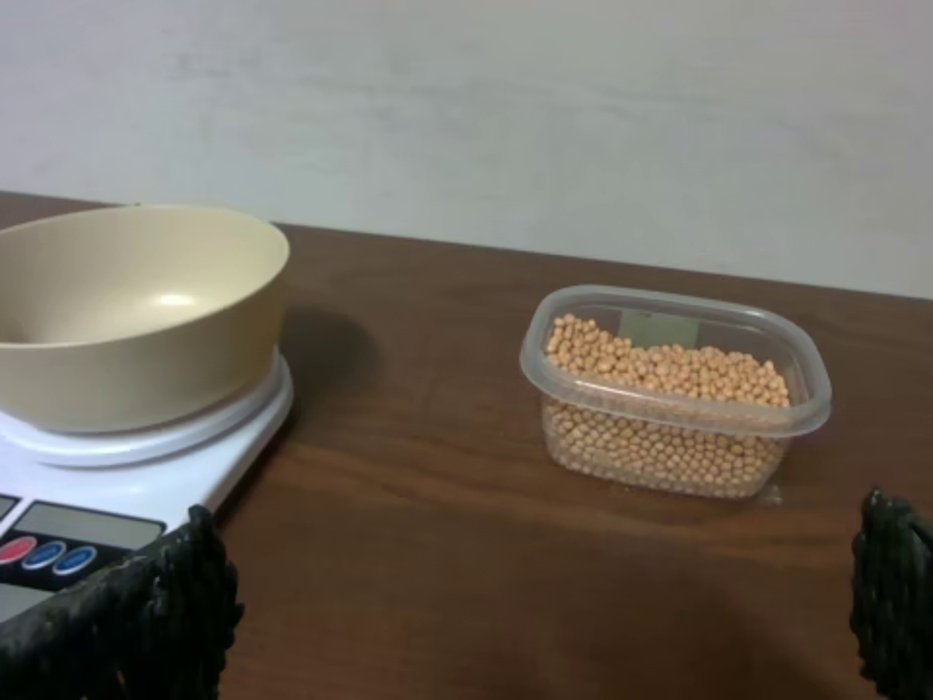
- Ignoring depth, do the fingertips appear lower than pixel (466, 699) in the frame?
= no
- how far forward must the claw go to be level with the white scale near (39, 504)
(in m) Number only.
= 0.155
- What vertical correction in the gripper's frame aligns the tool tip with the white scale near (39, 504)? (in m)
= 0.113 down
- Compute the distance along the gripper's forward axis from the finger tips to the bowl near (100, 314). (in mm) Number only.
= 276
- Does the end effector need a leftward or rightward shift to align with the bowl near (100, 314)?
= left
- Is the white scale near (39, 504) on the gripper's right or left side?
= left
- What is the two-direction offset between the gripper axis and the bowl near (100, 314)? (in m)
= 0.260 left / 0.067 down
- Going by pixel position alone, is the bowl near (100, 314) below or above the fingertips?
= above
